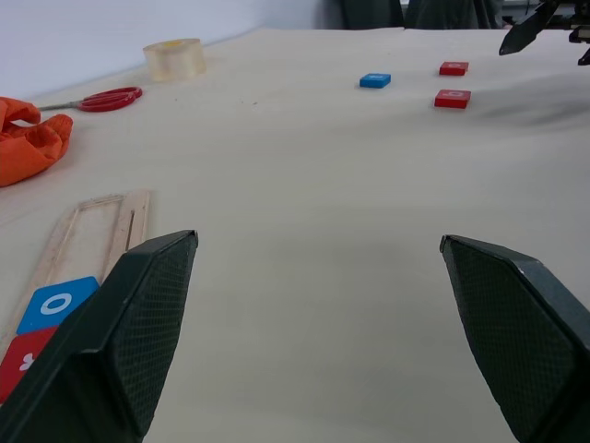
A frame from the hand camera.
[request] Which is nearer to the camera, would you say: the spot at pixel (146, 202) or the spot at pixel (100, 83)?
[reply] The spot at pixel (146, 202).
[request] Which is farther out, the spot at pixel (33, 338) or the spot at pixel (21, 139)?
[reply] The spot at pixel (21, 139).
[request] what is distance of the spot at pixel (31, 217) to the camera
(in inches)
[reply] 10.3 inches.
[request] How far is the spot at pixel (34, 190) from where the picture was taken (inches)?
[reply] 11.8 inches.
[request] Give me the range from the camera to the spot at pixel (477, 108). (in inches)
[reply] 13.3 inches.
[request] how far the spot at pixel (34, 190) from the spot at pixel (21, 139)
(in inches)
[reply] 1.9 inches.
